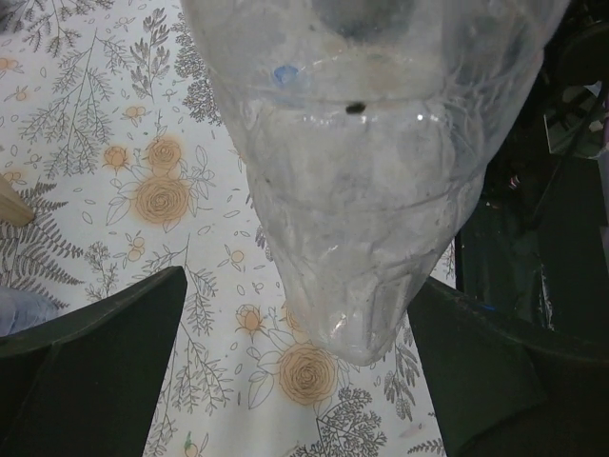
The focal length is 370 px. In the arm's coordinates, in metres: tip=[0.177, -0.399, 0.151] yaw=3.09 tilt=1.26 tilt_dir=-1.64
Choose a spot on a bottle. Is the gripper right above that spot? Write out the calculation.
Bottle: pixel (24, 309)
Going straight down, the gripper lands at: (285, 324)
Offset right in the image ≈ -0.168 m
Offset up in the image ≈ 0.002 m
Image right, in the arm's axes = (cos(yaw), sin(yaw)) = (cos(3.09), sin(3.09)) = (-0.999, 0.052)
Image up, in the arm's axes = (-sin(yaw), cos(yaw)) = (-0.052, -0.999)
Move = offset right × image right + offset up × image up = -0.168 × (-0.999, 0.052) + 0.002 × (-0.052, -0.999) = (0.168, -0.011) m
New position = tip + move = (0.177, -0.399) + (0.168, -0.011) = (0.345, -0.410) m
Distance to move = √(0.168² + (-0.011)²) = 0.168 m
Lined up (within 0.02 m)? 0.168 ≥ 0.02, so no
